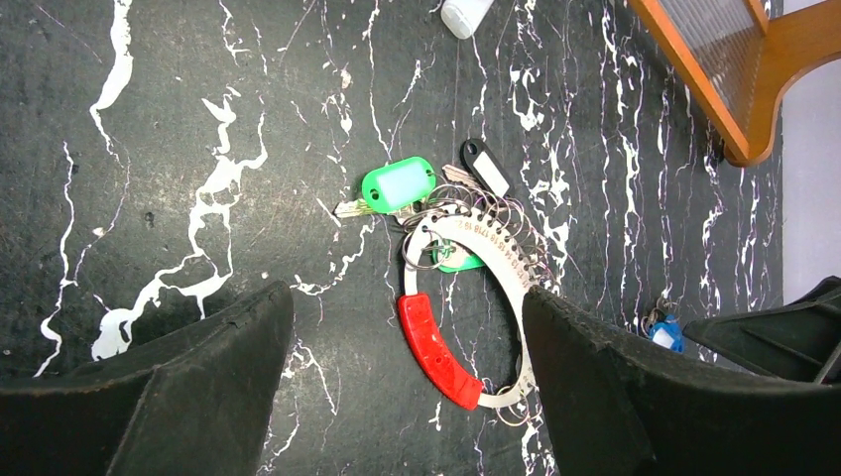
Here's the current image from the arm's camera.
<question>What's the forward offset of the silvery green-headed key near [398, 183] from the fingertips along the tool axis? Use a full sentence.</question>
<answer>Counting only the direction the gripper points, the silvery green-headed key near [398, 183] is ahead of the jaw tips by 0.079m.</answer>
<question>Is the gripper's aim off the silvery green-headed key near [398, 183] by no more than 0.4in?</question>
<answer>no</answer>
